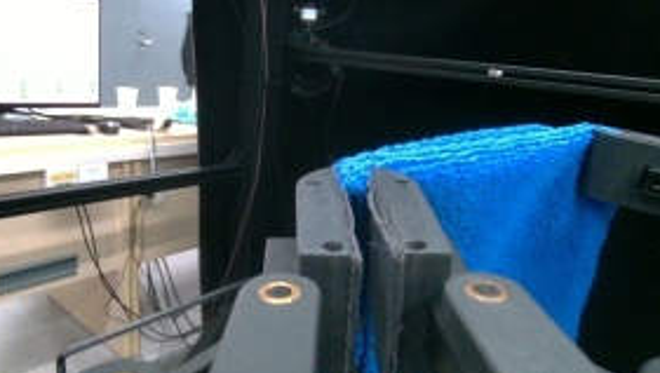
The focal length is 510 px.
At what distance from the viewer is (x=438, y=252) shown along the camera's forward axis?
0.265 ft

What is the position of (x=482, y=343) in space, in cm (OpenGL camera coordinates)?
(1.9, -1.9, -6.4)

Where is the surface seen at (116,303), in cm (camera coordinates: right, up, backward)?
(-68.4, -37.5, -158.9)

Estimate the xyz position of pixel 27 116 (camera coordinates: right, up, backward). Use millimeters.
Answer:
(-926, 215, -1497)

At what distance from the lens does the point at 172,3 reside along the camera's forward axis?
4.558m

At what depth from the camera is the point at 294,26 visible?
134.1cm

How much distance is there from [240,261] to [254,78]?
1.724ft

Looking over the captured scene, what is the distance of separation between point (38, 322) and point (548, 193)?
199.8 centimetres

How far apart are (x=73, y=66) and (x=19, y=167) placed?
0.471 m

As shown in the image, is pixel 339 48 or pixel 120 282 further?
pixel 120 282

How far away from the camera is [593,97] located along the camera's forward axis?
97.6 cm

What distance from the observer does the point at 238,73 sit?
1346 millimetres

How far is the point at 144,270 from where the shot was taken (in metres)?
1.627

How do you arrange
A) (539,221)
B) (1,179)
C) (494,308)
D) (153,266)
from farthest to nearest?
(153,266) > (1,179) > (539,221) > (494,308)

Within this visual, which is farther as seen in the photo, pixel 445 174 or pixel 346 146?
pixel 346 146

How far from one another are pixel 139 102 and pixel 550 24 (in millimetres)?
1589

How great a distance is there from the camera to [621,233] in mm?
969

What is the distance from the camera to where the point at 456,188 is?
160 mm

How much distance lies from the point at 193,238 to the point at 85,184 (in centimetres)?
66.5

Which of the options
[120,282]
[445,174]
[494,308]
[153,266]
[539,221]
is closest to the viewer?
[494,308]

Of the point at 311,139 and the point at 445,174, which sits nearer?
the point at 445,174

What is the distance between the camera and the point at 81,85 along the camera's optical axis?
158.3 centimetres

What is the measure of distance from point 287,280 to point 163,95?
2130mm
